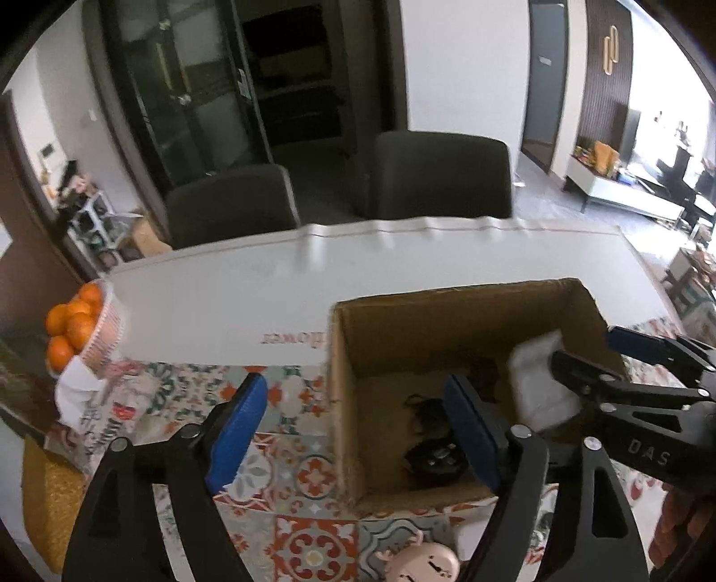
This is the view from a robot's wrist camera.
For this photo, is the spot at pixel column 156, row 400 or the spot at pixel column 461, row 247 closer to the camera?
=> The spot at pixel column 156, row 400 is closer.
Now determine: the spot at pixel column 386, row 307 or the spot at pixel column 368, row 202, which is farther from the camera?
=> The more distant is the spot at pixel column 368, row 202.
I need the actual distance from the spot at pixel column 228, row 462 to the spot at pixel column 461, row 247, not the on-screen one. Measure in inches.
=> That's roughly 18.7 inches.
